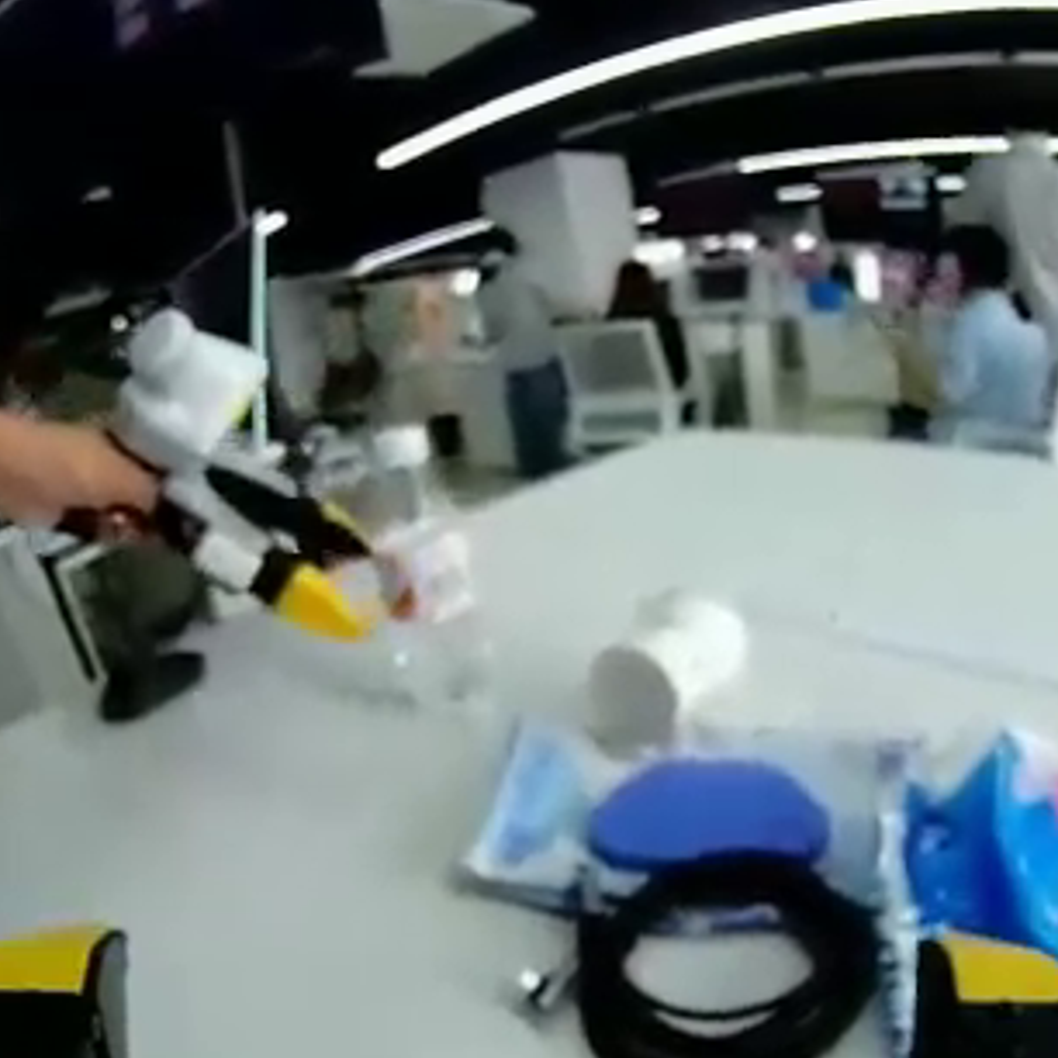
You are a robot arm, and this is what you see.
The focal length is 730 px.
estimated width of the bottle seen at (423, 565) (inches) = 2.1
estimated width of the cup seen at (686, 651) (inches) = 2.0
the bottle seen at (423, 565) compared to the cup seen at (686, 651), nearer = cup
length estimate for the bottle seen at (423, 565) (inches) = 7.0
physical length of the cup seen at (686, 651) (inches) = 3.9
